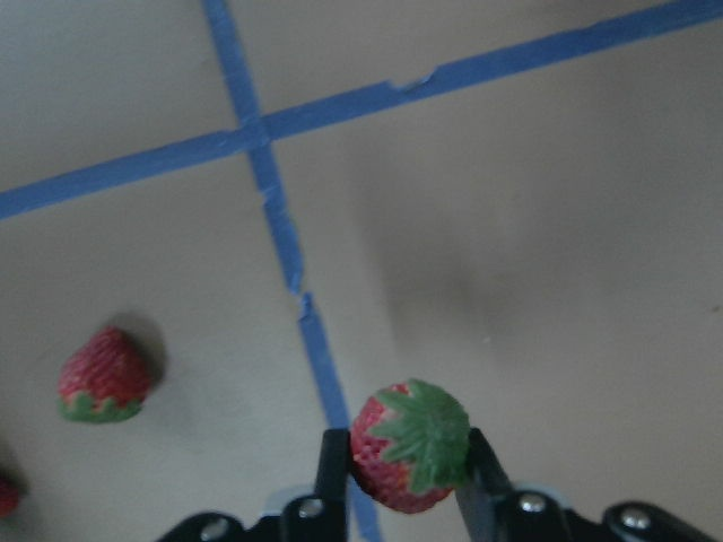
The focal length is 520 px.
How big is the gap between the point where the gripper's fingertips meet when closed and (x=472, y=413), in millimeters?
57

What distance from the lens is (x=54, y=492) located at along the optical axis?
22.4cm

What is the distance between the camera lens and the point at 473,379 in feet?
0.676

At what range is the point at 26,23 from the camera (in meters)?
0.195

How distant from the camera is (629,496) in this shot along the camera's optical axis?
0.689 feet

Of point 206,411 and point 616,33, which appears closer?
point 616,33

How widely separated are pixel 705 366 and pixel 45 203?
0.864 feet

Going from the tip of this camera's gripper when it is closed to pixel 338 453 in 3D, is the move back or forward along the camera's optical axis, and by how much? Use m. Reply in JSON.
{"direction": "back", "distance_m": 0.019}

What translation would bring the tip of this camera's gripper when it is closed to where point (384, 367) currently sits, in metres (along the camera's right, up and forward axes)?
(-0.004, 0.020, 0.047)

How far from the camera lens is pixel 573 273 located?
0.649 feet

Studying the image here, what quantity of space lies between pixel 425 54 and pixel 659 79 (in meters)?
0.084

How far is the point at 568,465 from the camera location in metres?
0.209

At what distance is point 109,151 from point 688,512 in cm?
26.9

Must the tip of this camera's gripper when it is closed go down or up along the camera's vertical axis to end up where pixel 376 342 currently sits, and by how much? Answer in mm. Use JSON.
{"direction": "up", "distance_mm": 30}

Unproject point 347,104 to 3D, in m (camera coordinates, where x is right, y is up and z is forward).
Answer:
(-0.006, 0.062, 0.193)

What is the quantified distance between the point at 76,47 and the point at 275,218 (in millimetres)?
97

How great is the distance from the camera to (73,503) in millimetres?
224

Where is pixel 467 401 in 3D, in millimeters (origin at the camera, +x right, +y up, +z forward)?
(41, -51, 208)

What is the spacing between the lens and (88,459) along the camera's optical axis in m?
0.221

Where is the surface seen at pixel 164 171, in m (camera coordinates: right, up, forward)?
(-0.076, 0.039, 0.200)

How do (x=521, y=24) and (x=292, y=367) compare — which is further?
(x=292, y=367)

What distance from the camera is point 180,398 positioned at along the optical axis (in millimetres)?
214

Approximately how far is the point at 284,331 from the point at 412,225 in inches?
2.57

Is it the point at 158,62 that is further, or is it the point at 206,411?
the point at 206,411

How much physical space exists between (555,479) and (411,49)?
17.6 centimetres
